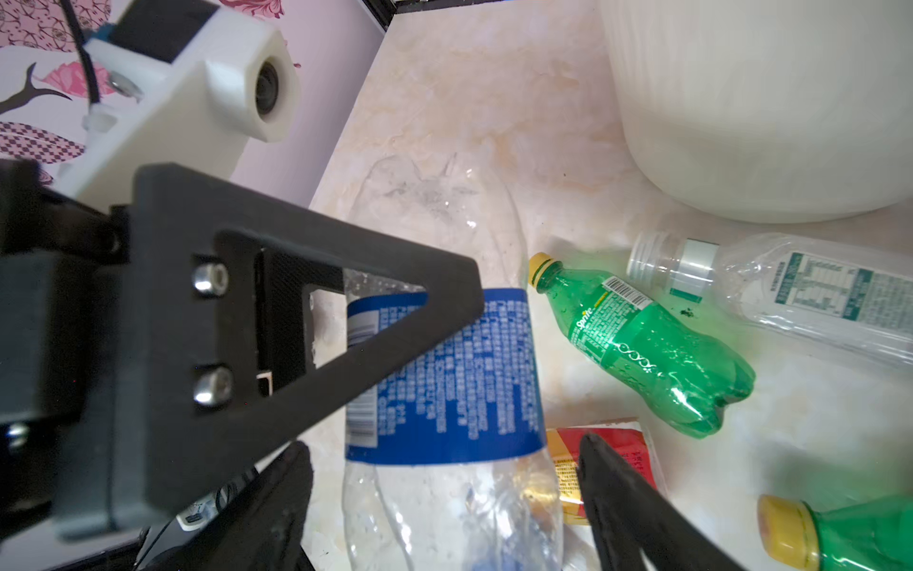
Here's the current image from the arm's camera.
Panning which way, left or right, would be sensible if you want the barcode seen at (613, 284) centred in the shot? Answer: right
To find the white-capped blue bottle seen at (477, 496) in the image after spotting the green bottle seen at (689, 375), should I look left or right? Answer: left
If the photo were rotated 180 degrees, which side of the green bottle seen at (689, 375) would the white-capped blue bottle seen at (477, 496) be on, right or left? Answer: right
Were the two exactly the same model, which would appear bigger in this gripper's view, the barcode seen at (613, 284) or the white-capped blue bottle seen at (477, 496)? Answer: the white-capped blue bottle
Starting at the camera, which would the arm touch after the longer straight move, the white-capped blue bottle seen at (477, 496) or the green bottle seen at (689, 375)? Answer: the green bottle
